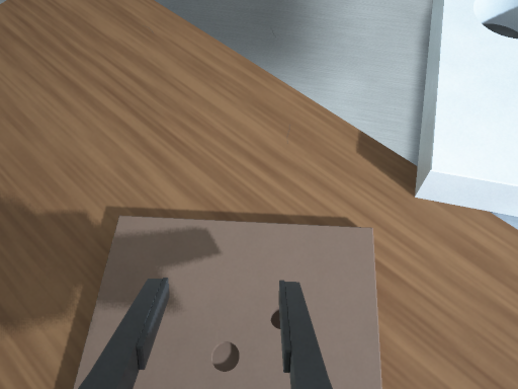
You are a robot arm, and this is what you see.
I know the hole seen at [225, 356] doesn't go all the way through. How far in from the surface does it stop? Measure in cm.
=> 0.3
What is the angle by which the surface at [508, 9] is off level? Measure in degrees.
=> 90
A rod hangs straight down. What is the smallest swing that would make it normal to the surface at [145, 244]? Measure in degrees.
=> 0
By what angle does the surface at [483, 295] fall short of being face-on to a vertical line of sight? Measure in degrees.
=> 0
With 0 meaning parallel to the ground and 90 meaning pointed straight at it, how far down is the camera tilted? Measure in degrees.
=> 61
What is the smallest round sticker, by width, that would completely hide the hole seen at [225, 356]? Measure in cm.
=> 1.1
